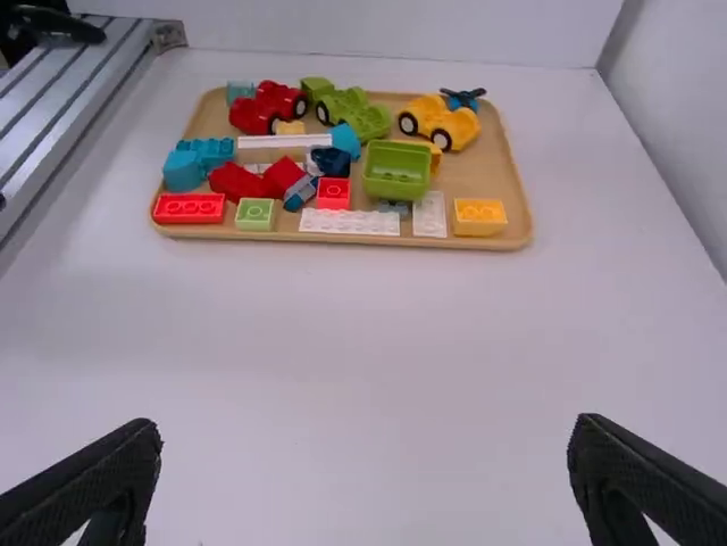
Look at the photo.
As a shutter curtain closes across the frame starting from the left, which is hidden last, the yellow block at <478, 216> or the green box-shaped block at <253, 216>? -> the yellow block
Measuring how far the yellow block at <478, 216> is from the green box-shaped block at <253, 216>, with the tape's end hooked on the yellow block at <478, 216>, which way does the tape run across the photo: left or right? -> left
Which side edge of the image, right or left, would the red block at <175, 207> reach if pushed sideways along the longest route out? -> right
